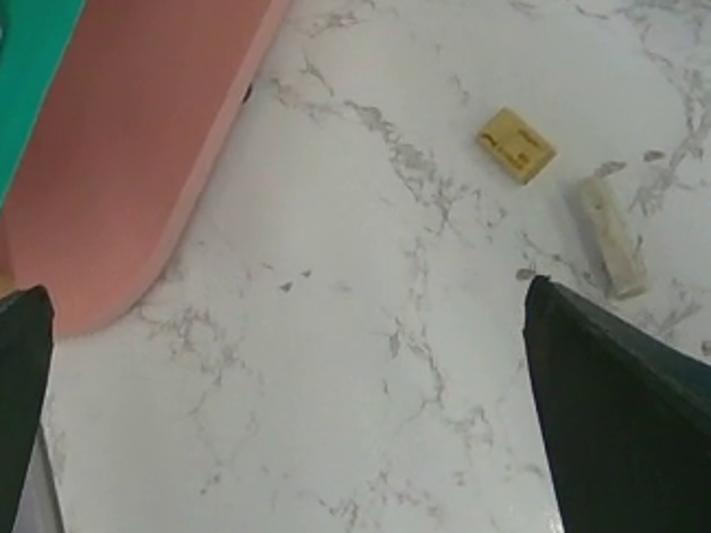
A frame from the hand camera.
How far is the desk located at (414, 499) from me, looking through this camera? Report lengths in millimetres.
~415 millimetres.
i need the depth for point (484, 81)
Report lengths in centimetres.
~44 centimetres.
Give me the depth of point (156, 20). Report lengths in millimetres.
~489 millimetres.
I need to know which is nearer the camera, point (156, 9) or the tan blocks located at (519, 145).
The tan blocks located at (519, 145).
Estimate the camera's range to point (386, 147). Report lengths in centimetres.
~45 centimetres.
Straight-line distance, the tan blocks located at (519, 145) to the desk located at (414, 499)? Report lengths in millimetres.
~175 millimetres.
